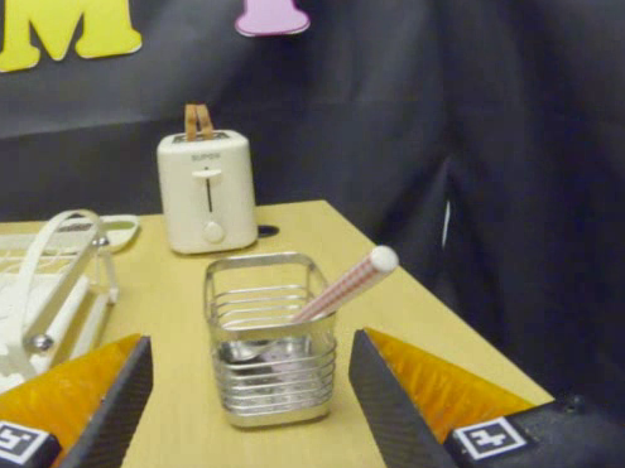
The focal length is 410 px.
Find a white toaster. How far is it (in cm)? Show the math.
Position in the image: (205, 167)
Opposite edges: (162, 196), (252, 186)
Apparent span = √((252 − 162)² + (196 − 186)²) = 91 px
Actual span ≈ 11.9 cm
Distance = focal length × actual span ÷ apparent span = 410 × 11.9 ÷ 91 = 53.6 cm
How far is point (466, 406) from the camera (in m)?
0.082
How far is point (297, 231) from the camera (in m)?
0.607
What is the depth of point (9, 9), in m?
0.727
